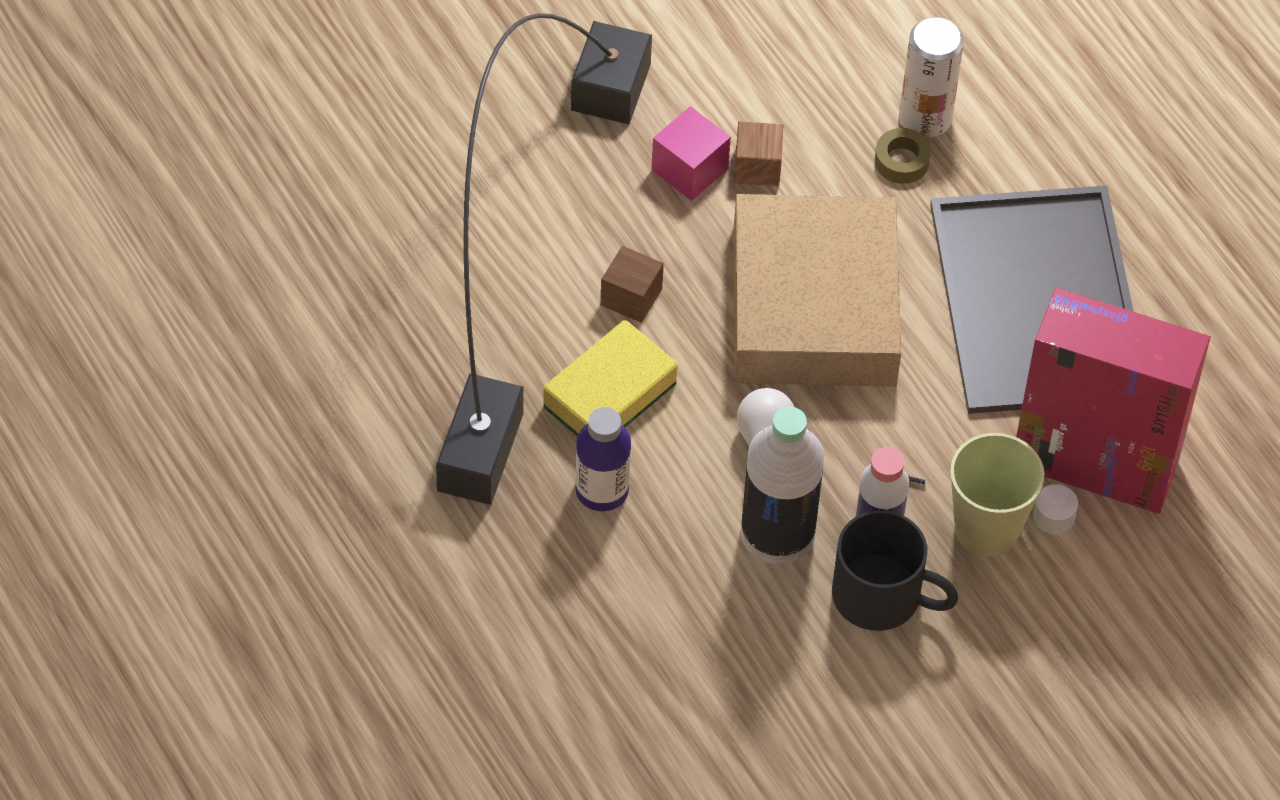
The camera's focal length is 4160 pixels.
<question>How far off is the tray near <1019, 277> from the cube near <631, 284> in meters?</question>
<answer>About 0.4 meters</answer>
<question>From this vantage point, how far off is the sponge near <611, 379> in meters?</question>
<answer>About 3.9 meters</answer>
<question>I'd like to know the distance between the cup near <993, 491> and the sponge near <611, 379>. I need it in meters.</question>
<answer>About 0.4 meters</answer>
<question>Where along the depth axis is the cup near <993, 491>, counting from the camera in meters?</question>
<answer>About 3.9 meters</answer>
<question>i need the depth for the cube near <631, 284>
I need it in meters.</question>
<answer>About 4.0 meters</answer>
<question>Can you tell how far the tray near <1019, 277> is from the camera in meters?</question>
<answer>About 4.0 meters</answer>
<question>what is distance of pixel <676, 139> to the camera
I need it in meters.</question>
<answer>About 4.1 meters</answer>
